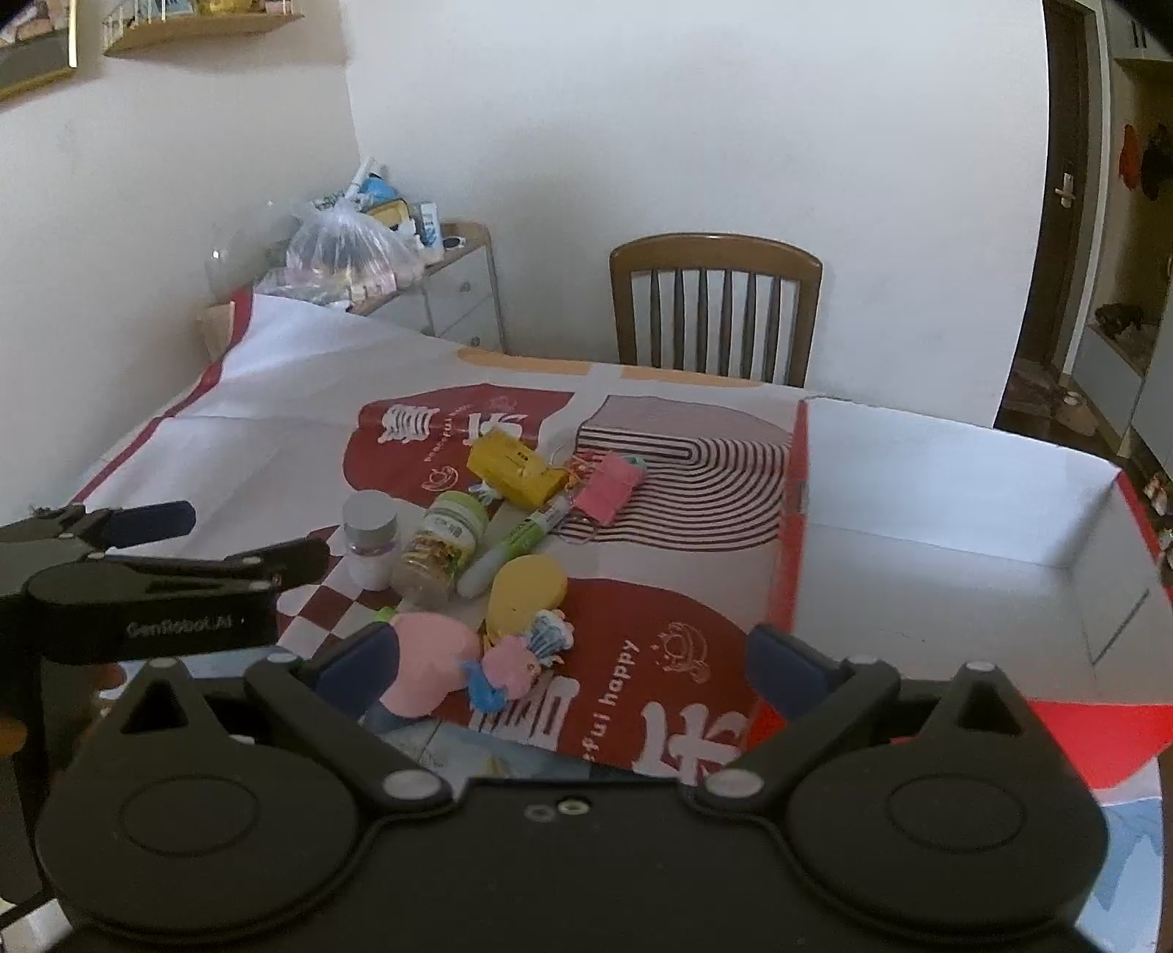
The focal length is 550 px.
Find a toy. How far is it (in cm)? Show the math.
Location: (503, 461)
Opposite edges: (473, 443), (552, 496)
Apparent size = √((552 − 473)² + (496 − 443)²) = 95 px
Actual size ≈ 7.5 cm
Depth = focal length × actual size ÷ apparent size = 550 × 7.5 ÷ 95 = 43.4 cm
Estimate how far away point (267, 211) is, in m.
0.787
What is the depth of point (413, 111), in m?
1.028
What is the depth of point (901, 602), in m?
0.329
